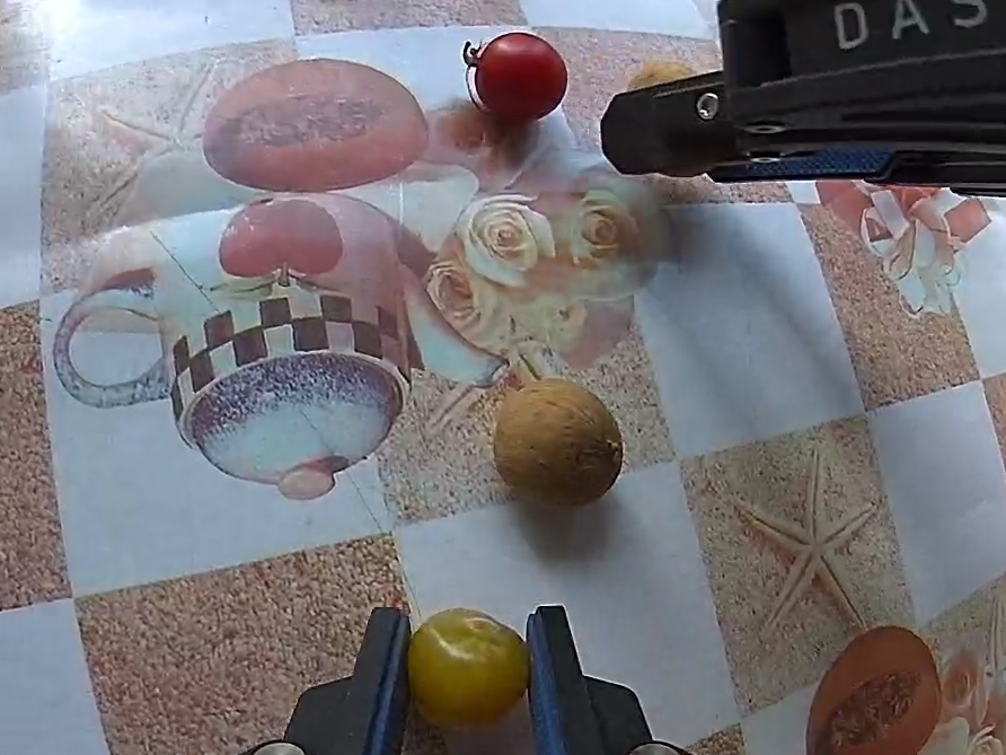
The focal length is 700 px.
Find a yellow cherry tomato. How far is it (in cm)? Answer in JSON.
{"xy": [469, 666], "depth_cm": 11.1}
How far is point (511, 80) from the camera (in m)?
0.147
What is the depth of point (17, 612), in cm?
11.5
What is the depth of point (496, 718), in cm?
11.3
